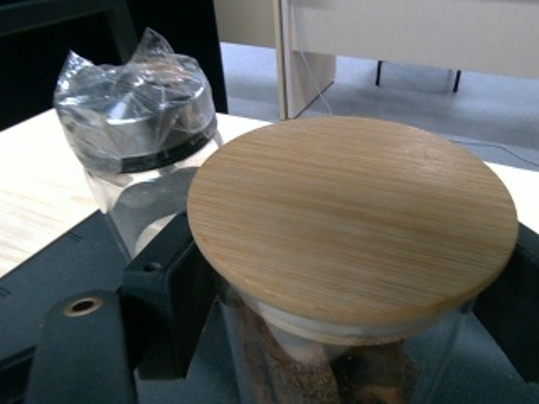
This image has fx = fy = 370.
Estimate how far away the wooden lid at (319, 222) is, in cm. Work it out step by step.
Actual size ≈ 5.3 cm
Endpoints: (191, 222), (516, 222)
Apparent size = 516 − 191 = 325 px
Depth = focal length × actual size ÷ apparent size = 370 × 5.3 ÷ 325 = 6.0 cm
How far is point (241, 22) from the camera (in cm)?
155.9
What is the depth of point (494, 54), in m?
1.26
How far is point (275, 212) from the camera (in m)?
0.06
